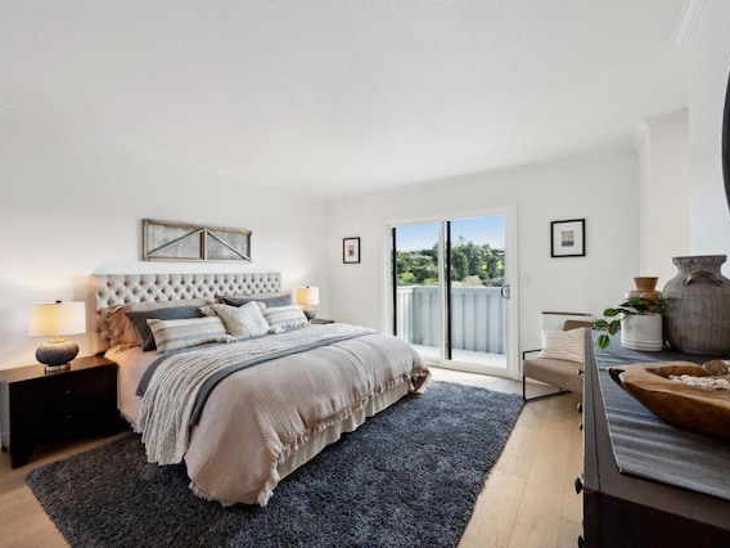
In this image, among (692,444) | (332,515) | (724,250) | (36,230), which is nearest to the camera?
(692,444)

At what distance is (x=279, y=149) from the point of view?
329 centimetres

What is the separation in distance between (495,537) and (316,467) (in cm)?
111

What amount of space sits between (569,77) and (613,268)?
6.93ft

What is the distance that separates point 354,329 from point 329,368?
111cm

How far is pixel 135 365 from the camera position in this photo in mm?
2601

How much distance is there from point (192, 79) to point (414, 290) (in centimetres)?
352

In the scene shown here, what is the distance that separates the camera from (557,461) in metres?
2.24

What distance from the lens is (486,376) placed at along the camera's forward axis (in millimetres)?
4058

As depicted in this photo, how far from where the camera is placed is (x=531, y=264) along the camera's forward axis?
3.81 metres

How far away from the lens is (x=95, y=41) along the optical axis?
1.77 m

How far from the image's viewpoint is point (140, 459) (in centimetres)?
236

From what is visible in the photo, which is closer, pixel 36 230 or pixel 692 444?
pixel 692 444

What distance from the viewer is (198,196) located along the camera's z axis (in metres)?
3.82

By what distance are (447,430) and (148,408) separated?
2.14m

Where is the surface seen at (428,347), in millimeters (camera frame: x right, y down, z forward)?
(899, 1036, 4752)

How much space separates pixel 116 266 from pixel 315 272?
256 centimetres

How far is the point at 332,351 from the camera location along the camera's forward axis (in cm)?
264

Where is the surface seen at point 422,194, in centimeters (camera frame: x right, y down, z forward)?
(78, -106, 457)

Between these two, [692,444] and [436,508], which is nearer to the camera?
[692,444]

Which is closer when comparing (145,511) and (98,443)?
(145,511)

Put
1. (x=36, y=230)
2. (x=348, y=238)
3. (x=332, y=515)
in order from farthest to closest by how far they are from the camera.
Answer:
(x=348, y=238), (x=36, y=230), (x=332, y=515)

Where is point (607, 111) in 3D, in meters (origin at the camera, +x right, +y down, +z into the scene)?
(1.84, -1.23, 2.54)
